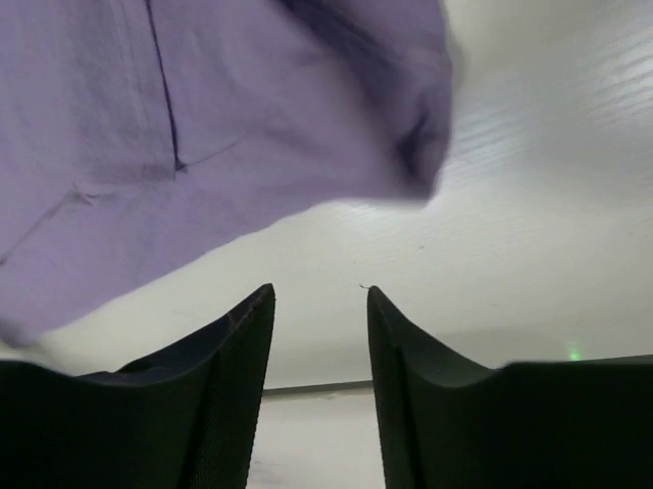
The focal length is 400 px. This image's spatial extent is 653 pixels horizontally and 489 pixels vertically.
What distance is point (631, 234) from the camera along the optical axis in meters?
0.188

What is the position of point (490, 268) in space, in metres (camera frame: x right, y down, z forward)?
(0.088, 0.015, 0.227)

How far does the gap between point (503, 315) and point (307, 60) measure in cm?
18.6

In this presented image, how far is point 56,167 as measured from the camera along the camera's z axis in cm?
28.5

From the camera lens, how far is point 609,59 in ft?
0.483

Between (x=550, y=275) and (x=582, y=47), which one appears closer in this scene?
(x=582, y=47)

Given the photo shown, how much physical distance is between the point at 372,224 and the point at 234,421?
0.503 feet

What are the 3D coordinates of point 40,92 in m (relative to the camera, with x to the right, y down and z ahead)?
(-0.181, -0.092, 0.243)

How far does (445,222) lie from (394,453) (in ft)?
0.489

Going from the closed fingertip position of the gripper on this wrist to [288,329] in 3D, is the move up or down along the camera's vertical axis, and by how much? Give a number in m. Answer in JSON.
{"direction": "down", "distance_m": 0.054}

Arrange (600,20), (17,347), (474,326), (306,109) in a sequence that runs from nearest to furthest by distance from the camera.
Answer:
(600,20)
(306,109)
(474,326)
(17,347)

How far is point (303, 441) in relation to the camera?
1.536ft

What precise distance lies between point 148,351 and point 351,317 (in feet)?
0.916

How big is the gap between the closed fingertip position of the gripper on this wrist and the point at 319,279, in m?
0.129

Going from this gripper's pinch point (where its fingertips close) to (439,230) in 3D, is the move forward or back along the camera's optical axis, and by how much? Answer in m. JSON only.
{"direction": "forward", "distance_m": 0.072}

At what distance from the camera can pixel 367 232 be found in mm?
237

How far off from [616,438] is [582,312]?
0.761 feet

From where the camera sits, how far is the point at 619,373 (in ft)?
0.110

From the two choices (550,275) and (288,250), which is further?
(288,250)

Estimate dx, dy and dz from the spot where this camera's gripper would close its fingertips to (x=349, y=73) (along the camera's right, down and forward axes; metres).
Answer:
(0.012, -0.094, 0.029)

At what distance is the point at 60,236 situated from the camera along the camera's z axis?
344mm

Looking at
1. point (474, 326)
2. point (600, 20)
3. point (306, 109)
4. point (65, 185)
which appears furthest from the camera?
point (65, 185)

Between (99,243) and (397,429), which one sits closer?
(397,429)

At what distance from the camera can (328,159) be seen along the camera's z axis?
0.211 metres

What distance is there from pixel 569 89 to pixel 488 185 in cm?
5.3

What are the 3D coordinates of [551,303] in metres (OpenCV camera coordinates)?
(0.125, 0.036, 0.230)

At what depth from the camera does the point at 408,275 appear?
25.0cm
